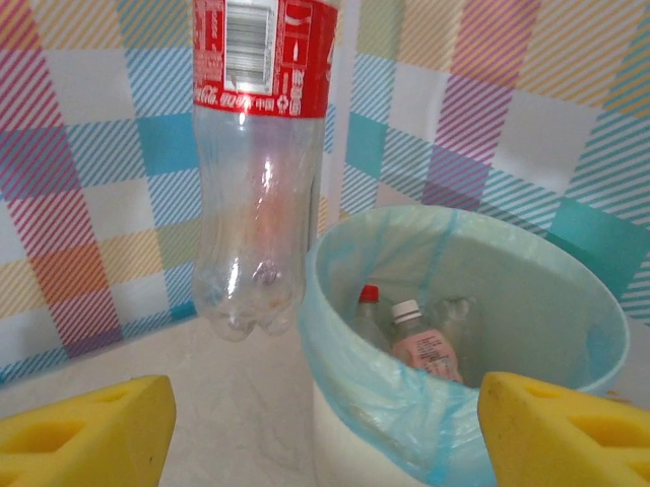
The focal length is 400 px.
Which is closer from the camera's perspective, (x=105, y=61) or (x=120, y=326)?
(x=105, y=61)

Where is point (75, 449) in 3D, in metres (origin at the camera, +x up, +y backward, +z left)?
(-0.031, -0.060, 0.037)

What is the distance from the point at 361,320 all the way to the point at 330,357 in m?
0.123

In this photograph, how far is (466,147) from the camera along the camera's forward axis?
0.487 metres

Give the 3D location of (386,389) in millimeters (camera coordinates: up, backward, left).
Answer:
(-97, -268, -44)

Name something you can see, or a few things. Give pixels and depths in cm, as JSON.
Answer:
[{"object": "red cap", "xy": [368, 296], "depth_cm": 45.4}, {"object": "white cap", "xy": [405, 311], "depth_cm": 43.8}, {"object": "light teal plastic bag", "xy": [345, 336], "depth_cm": 28.1}]

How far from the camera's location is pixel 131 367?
0.602m

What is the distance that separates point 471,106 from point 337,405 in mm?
367

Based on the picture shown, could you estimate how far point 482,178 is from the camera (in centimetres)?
48.0

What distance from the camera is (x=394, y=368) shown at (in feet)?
0.853

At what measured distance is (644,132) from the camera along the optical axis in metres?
0.341

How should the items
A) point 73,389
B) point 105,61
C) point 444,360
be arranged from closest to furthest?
1. point 444,360
2. point 105,61
3. point 73,389

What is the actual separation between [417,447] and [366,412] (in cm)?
4.2

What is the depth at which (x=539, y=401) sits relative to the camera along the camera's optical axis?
7.4 cm

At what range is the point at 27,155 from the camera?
1.614ft

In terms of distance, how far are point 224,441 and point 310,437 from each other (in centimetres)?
11.1

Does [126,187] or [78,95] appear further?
[126,187]

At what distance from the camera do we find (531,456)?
72 millimetres
